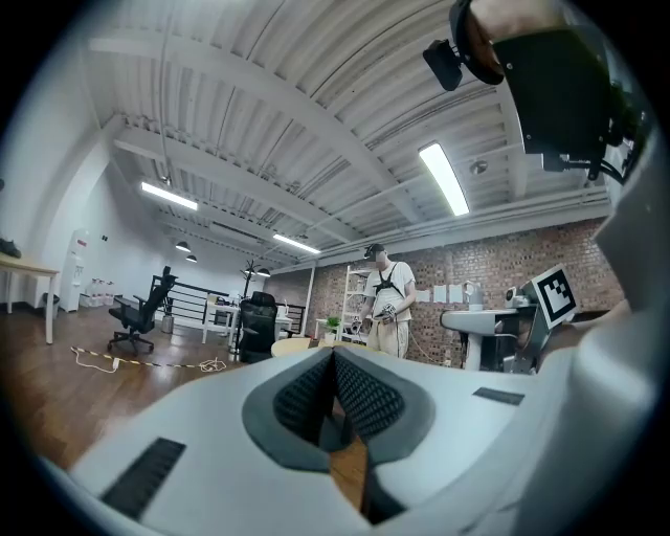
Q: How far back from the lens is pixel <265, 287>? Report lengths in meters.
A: 7.311
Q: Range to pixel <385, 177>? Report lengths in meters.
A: 2.269
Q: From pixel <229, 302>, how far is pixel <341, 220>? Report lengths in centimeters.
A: 392.3
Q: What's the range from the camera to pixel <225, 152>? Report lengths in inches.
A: 84.7
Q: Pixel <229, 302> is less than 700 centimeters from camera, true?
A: yes
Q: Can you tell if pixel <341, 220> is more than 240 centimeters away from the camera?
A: yes
